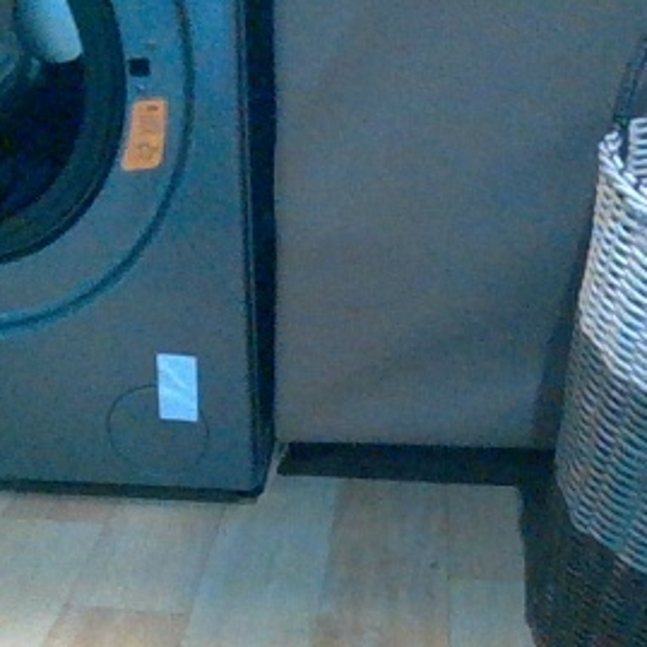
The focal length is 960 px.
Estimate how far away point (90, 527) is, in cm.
104.0
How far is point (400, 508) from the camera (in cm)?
106.5
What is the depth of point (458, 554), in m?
1.001
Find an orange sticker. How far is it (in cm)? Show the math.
Position in the image: (150, 114)
Opposite edges: (142, 168), (149, 99)
Apparent span = √((149 - 142)² + (168 - 99)²) = 69 px
Real span ≈ 6.2 cm
Distance from the camera = focal length × real span / apparent span = 960 × 6.2 / 69 = 86.3 cm
